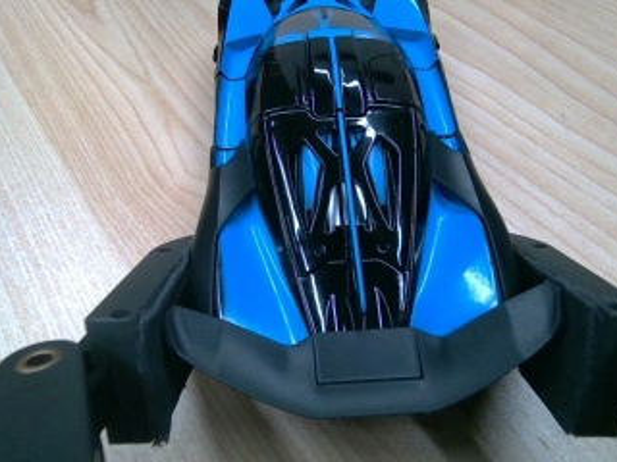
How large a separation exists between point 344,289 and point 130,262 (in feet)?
0.244

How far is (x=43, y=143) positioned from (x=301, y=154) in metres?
0.109

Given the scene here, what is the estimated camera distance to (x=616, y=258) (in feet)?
0.374

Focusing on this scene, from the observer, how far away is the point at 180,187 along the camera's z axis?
13.0 centimetres

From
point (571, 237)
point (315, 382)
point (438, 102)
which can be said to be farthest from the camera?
point (571, 237)

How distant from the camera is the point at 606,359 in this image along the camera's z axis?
0.061 meters

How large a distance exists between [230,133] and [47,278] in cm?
7.1

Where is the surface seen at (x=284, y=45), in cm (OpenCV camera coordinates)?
(-0.5, -4.1, 9.2)

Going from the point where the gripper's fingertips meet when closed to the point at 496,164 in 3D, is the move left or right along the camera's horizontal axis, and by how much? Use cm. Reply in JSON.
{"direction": "right", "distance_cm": 5.0}

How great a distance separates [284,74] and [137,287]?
0.167 ft

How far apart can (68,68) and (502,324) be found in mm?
172

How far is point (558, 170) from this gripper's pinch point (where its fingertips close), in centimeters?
7.5

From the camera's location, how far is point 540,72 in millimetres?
152

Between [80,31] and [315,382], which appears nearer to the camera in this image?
[315,382]

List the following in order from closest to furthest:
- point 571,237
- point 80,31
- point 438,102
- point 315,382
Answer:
point 315,382
point 438,102
point 571,237
point 80,31

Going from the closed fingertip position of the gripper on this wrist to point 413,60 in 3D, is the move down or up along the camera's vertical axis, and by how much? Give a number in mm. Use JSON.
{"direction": "up", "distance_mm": 46}

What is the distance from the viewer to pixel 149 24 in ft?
0.563

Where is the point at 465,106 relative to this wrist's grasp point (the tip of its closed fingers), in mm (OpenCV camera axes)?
(45, -49, 32)

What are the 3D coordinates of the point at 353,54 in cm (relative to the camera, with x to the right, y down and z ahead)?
(1.0, -3.7, 8.8)

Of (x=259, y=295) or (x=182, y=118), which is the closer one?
(x=259, y=295)

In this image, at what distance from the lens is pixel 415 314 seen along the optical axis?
6.8 cm

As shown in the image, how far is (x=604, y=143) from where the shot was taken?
0.135 m

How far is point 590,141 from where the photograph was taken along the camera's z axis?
13.5cm

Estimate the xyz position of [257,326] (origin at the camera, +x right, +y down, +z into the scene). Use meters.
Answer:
(-0.008, 0.015, 0.067)

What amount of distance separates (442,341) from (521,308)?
15mm

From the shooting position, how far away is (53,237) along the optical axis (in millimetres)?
122

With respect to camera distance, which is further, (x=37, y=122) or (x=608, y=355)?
(x=37, y=122)
